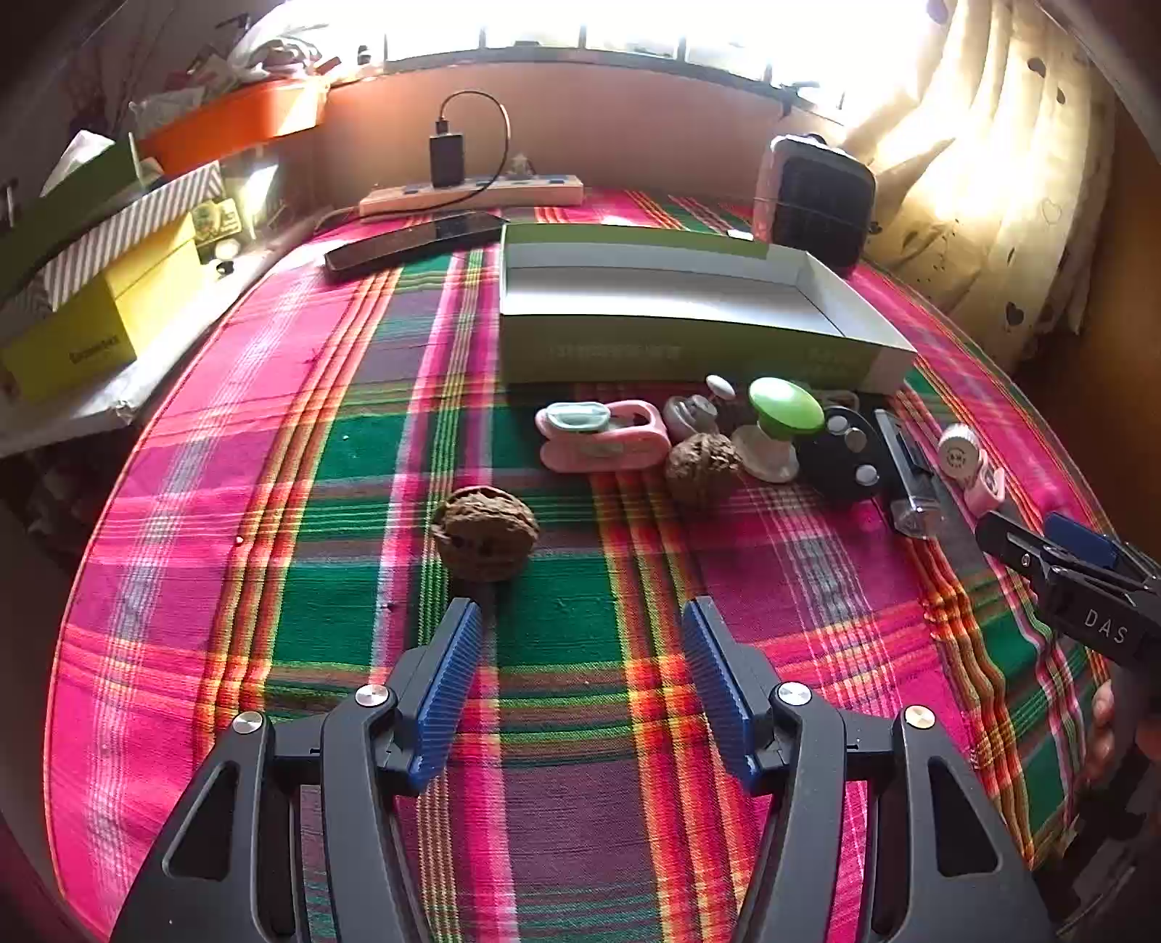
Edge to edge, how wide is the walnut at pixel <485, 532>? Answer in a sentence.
Measured across, the walnut at pixel <485, 532> comes to 3.0 centimeters.
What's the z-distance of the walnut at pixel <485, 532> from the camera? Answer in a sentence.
The distance from the camera to the walnut at pixel <485, 532> is 12.1 centimeters.
